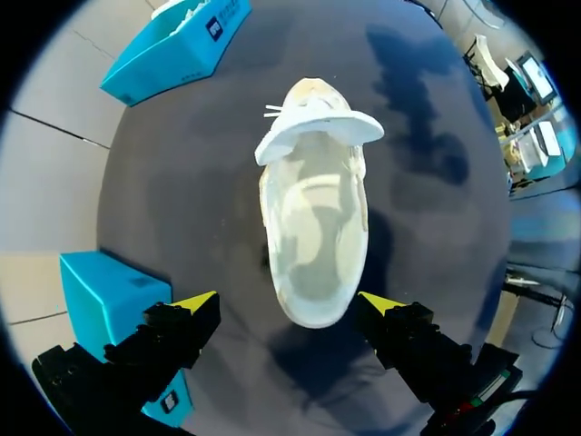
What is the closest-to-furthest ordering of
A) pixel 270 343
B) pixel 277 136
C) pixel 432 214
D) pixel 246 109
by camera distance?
1. pixel 277 136
2. pixel 432 214
3. pixel 270 343
4. pixel 246 109

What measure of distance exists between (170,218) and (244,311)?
0.192m

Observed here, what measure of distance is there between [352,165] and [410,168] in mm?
151

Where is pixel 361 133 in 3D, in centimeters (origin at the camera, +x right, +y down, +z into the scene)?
(4.4, -5.3, 10.1)

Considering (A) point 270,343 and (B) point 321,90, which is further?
(A) point 270,343

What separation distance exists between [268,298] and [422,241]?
0.230 meters

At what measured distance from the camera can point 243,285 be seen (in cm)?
25.3

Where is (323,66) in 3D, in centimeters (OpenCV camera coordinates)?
(6.1, -27.6, 25.4)

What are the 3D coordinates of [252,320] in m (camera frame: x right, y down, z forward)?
(-0.052, 0.141, 0.249)

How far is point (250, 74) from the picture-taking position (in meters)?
0.273

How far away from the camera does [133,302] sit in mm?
184

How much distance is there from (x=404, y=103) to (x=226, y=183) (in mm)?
319

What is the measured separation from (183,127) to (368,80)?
1.115ft

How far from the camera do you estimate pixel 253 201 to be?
10.14 inches

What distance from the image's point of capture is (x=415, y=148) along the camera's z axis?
228 mm

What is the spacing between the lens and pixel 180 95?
0.968ft

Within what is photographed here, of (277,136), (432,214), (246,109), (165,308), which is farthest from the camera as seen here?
(246,109)

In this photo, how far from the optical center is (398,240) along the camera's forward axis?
22.7 cm

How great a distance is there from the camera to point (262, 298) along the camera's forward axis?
0.249m

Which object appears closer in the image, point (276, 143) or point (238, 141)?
point (276, 143)

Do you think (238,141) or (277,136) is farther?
(238,141)

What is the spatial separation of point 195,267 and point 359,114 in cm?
28.5

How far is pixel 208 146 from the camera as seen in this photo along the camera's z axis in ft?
0.898
